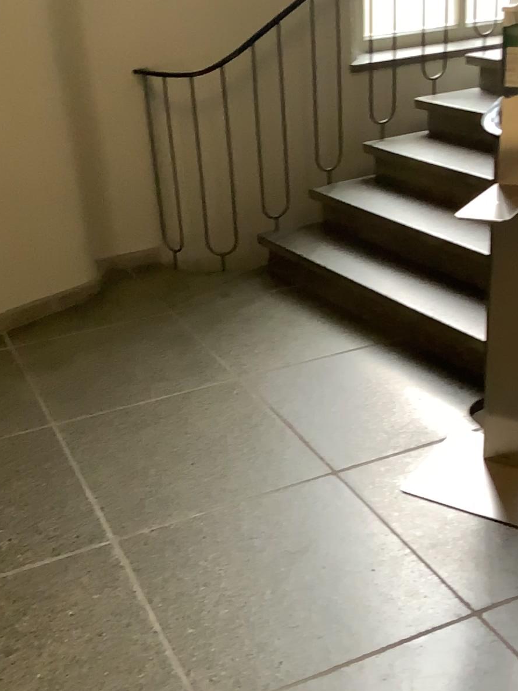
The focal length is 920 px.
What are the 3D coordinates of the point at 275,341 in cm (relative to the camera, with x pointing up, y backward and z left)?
(2, -363, -6)

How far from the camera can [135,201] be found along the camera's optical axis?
4390mm

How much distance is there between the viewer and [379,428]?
2955mm

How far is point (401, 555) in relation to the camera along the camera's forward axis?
7.74 ft

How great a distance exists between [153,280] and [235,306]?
566mm

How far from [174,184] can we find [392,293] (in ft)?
4.68

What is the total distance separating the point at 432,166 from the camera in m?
4.15

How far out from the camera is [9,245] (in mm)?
3819

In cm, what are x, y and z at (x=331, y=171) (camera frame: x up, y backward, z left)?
(90, -478, -38)

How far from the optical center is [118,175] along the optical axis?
4.31 m

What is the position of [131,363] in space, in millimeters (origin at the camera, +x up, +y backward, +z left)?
(-68, -3519, 486)

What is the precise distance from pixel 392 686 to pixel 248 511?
75cm

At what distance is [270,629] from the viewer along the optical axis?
2.14m

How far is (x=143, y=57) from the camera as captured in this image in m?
4.20

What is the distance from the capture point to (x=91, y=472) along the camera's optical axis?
9.23 ft

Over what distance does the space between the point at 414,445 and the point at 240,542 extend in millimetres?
696
